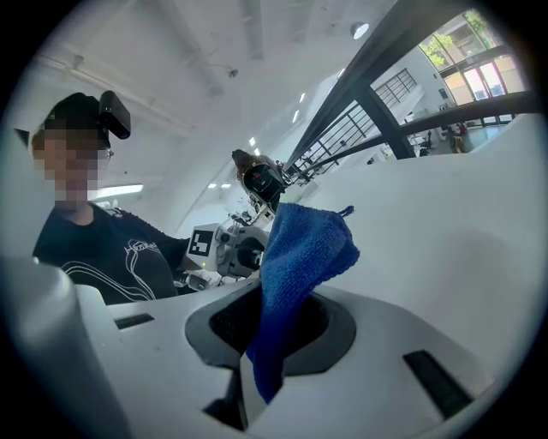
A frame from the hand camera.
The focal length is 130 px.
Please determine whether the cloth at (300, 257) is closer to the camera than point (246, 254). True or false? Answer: True.
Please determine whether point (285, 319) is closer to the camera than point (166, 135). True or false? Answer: True.
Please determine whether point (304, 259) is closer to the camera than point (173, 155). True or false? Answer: True.
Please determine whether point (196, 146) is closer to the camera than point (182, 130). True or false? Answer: False.
